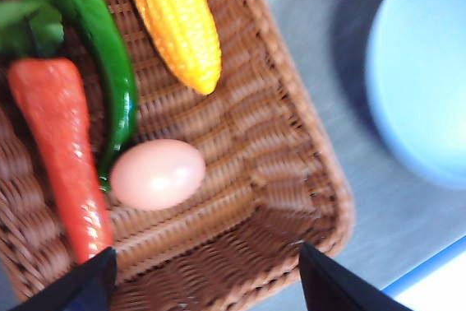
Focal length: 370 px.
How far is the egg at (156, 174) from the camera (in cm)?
23.0
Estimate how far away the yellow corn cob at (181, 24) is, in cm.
23.7
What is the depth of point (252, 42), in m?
0.250
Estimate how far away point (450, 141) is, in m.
0.354
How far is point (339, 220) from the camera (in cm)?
24.0
